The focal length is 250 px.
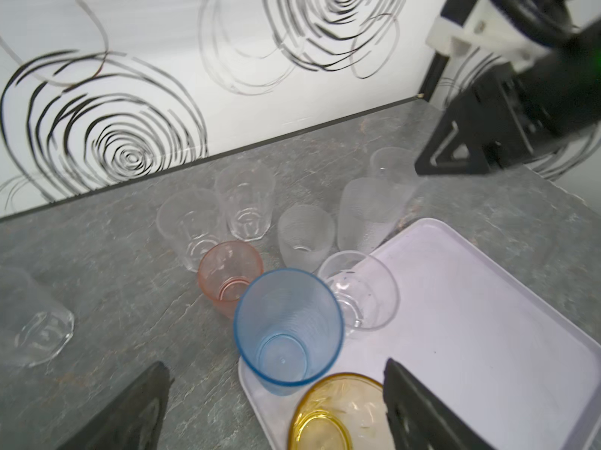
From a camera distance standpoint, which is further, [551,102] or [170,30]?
[170,30]

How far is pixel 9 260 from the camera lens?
1.113 ft

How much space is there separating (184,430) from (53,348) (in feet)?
0.625

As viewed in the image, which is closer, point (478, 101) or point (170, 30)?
point (478, 101)

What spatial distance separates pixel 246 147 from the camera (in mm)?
558

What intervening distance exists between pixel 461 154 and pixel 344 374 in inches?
8.28

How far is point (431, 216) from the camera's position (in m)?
0.463

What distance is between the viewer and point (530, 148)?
182 mm

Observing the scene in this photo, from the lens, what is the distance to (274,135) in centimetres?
60.1

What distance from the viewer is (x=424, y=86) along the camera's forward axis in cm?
73.5

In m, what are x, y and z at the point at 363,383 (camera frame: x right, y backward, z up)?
(0.041, -0.173, -0.100)

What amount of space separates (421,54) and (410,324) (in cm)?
62.9

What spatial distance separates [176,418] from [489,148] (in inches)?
14.83

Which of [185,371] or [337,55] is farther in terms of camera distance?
[337,55]

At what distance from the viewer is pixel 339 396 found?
0.562ft

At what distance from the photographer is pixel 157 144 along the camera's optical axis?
47.8cm

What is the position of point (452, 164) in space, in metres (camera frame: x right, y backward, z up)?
(0.135, -0.243, 0.051)

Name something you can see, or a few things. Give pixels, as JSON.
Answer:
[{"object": "clear glass", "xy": [360, 296]}, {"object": "pink glass", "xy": [229, 277]}, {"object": "blue glass", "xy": [288, 331]}, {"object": "amber glass", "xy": [338, 413]}]
